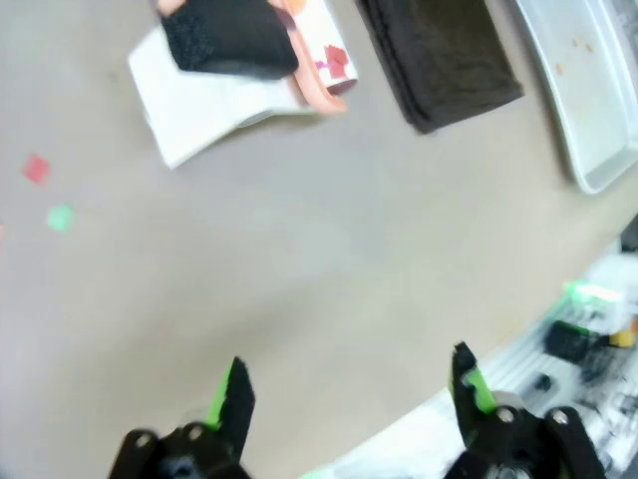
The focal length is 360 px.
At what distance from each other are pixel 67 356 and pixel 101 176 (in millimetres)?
157

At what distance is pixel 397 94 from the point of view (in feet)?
1.040

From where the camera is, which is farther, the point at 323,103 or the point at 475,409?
the point at 323,103

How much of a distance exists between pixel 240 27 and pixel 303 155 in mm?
155

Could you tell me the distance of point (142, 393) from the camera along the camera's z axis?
0.894ft

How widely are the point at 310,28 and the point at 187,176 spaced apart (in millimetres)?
146

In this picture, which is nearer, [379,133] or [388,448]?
[379,133]

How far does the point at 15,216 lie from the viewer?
22.5 cm

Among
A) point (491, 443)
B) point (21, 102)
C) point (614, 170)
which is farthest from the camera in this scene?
point (614, 170)

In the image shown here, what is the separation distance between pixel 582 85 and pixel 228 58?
0.543 metres

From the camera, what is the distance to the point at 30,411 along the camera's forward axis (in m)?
0.235

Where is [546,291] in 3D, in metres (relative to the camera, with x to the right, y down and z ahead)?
(0.306, 0.063, 0.418)

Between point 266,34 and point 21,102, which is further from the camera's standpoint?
point 21,102

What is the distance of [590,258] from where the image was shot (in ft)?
1.478

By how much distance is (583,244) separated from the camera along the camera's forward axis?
0.439 meters

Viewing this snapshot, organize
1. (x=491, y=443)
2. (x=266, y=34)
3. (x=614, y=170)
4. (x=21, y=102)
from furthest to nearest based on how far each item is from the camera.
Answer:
(x=614, y=170)
(x=21, y=102)
(x=266, y=34)
(x=491, y=443)

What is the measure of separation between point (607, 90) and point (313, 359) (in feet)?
2.077

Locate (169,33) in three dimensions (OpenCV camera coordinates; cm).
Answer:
(-6.3, -8.9, 12.5)

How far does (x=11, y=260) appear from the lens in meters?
0.226

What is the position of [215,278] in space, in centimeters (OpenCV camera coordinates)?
(-8.4, 2.8, 28.5)

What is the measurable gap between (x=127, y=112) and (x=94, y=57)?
2.48 inches

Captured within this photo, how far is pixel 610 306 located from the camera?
60.0cm

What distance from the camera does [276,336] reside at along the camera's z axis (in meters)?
0.307
